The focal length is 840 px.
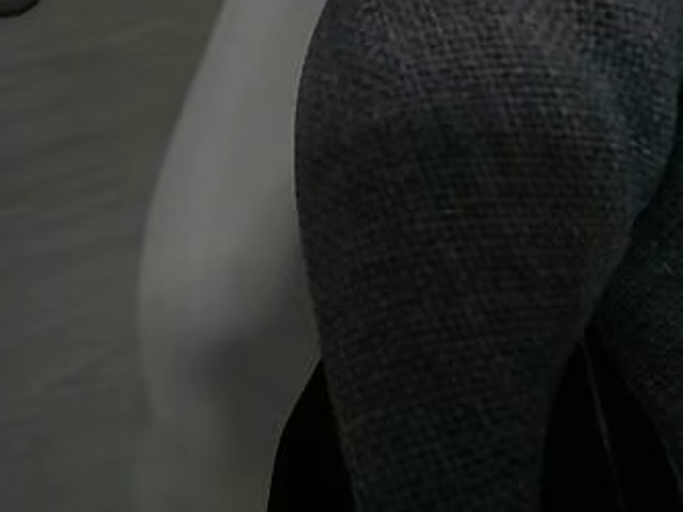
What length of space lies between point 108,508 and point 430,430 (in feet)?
2.15

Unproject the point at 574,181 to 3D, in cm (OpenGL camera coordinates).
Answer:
(1.9, 0.6, -6.8)

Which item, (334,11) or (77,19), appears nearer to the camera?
(334,11)

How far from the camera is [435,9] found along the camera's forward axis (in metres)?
0.07

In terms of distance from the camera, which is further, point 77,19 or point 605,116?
point 77,19

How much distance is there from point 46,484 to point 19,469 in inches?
0.94

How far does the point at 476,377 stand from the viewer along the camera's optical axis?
6.5 cm

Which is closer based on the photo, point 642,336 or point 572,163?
point 572,163

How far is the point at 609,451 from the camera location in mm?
70

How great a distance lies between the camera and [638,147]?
7.2 cm

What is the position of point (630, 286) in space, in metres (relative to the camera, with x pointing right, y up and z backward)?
(0.031, -0.003, -0.089)

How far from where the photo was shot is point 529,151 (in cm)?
6.8

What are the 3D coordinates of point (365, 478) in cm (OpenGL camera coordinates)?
(0.2, -1.7, -6.6)

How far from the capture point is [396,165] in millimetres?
70

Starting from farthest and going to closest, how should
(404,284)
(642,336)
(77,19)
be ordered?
(77,19)
(642,336)
(404,284)

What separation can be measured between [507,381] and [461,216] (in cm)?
1.3

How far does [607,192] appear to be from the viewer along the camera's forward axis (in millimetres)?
69

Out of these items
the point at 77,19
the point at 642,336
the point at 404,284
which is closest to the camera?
the point at 404,284

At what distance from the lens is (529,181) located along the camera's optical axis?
0.222ft

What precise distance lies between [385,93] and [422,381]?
0.03 m

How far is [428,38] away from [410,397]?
31mm

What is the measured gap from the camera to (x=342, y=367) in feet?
0.23
